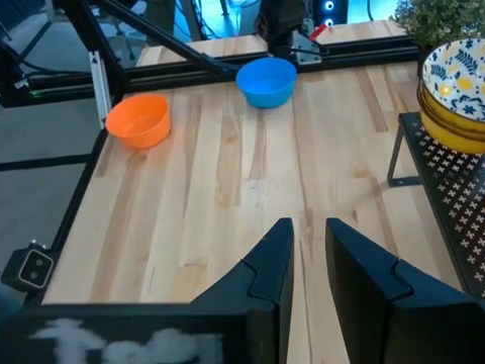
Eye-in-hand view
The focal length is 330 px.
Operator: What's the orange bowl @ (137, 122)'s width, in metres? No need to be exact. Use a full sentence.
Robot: The physical width of the orange bowl @ (137, 122) comes out to 0.12 m.
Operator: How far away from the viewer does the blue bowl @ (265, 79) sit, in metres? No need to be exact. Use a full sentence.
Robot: Looking through the camera, the blue bowl @ (265, 79) is about 0.69 m away.
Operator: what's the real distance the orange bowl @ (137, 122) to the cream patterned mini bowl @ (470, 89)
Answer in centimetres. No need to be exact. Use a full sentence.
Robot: The real-world distance between the orange bowl @ (137, 122) and the cream patterned mini bowl @ (470, 89) is approximately 57 cm.
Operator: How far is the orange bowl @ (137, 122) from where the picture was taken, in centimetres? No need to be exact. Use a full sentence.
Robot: In camera coordinates, the orange bowl @ (137, 122) has a depth of 64 cm.
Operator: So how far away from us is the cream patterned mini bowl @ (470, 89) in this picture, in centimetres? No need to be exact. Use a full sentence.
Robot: The cream patterned mini bowl @ (470, 89) appears at a camera distance of 36 cm.
